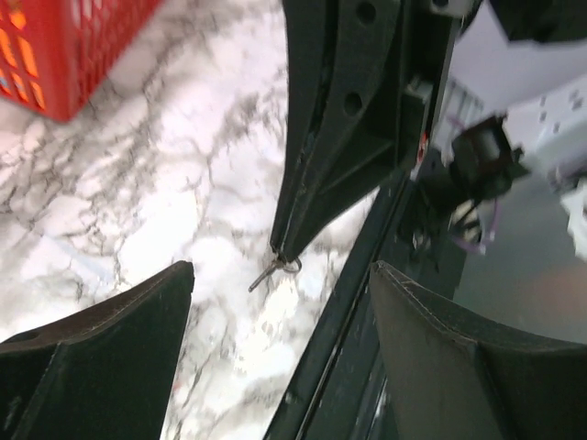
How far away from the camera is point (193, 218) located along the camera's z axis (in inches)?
14.49

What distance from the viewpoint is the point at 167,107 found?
40.6cm

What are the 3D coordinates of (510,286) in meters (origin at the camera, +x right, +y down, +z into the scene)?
(0.322, 0.093, 0.535)

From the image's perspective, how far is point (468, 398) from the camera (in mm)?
65

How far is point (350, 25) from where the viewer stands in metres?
0.131

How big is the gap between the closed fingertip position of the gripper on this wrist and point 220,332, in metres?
0.214

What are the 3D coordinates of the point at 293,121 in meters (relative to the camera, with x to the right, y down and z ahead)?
(-0.001, -0.047, 0.163)

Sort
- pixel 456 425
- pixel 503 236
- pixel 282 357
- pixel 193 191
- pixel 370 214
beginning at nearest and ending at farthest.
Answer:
1. pixel 456 425
2. pixel 282 357
3. pixel 193 191
4. pixel 370 214
5. pixel 503 236

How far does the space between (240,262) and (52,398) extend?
0.308 m

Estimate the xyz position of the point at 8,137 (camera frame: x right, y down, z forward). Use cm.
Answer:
(-26.1, -7.8, 32.2)

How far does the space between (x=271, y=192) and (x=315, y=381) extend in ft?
0.690

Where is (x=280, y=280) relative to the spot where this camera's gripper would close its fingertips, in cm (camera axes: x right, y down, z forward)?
(-1.0, 4.1, 23.4)

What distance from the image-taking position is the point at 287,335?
0.362m

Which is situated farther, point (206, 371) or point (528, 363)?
point (206, 371)

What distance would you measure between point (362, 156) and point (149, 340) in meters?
0.125

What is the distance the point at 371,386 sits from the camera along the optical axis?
37.9 cm

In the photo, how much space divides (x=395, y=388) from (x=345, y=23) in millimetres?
128

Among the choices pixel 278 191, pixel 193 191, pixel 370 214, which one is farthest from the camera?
pixel 370 214

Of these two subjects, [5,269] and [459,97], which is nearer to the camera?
[5,269]

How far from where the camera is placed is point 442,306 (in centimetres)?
9.4

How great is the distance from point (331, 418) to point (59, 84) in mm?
384

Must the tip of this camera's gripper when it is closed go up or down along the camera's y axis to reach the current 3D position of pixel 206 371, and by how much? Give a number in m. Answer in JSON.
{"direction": "down", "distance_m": 0.112}

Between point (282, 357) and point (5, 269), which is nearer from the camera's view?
point (5, 269)

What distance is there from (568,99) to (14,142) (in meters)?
0.539

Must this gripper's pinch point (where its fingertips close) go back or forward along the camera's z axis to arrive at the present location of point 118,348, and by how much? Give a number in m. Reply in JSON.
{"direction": "back", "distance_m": 0.061}

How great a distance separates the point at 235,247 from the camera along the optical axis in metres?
0.375

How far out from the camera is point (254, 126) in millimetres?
451
